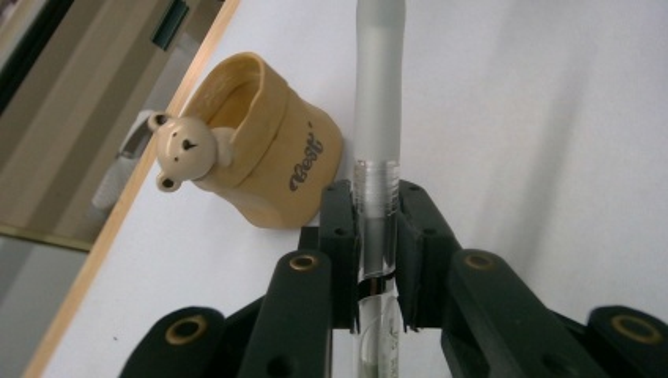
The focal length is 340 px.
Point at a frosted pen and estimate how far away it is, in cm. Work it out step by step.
Position in the image: (378, 166)
Opposite edges: (353, 187), (397, 188)
Size in the image = sqrt((397 - 353)^2 + (188 - 187)^2) = 44 px
Real size: about 1.1 cm
Depth = focal length * real size / size in the image = 340 * 1.1 / 44 = 8.5 cm
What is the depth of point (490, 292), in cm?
6.2
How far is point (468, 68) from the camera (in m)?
0.197
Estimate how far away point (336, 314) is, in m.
0.080
